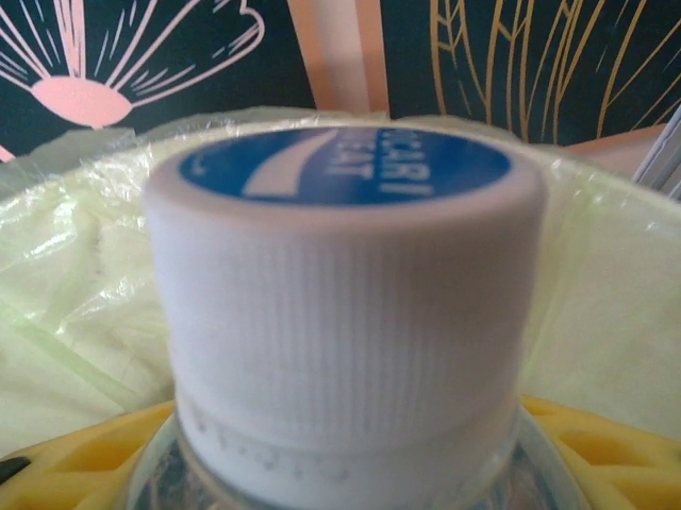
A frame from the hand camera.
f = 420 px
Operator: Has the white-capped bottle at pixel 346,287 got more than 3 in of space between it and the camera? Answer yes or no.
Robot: no
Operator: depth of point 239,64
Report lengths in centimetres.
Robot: Approximately 21.3 cm.
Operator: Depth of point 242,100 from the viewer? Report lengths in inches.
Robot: Point 242,100 sits about 9.1 in away.
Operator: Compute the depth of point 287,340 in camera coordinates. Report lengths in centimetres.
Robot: Maybe 5.3 cm.
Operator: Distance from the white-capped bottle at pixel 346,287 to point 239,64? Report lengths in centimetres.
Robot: ~19.9 cm
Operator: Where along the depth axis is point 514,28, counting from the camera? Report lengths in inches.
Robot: It's about 8.8 in away.
